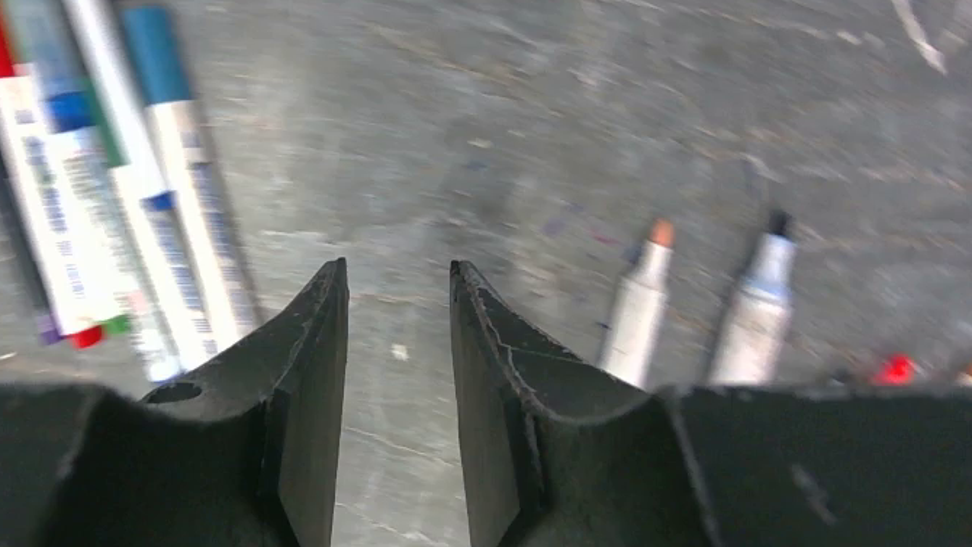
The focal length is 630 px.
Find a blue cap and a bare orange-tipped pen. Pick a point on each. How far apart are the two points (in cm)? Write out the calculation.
Blue cap: pixel (145, 19), depth ≈ 19.5 cm
Bare orange-tipped pen: pixel (637, 312), depth ≈ 20.3 cm
Offset in the image plane ≈ 18.2 cm
Depth offset = 20.3 − 19.5 = 0.8 cm
Straight-line distance = √(offset in the image plane² + depth offset²) = √(18.2² + 0.8²) = 18.2 cm
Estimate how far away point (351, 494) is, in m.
0.221
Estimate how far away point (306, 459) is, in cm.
8.1
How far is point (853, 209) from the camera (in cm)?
19.4
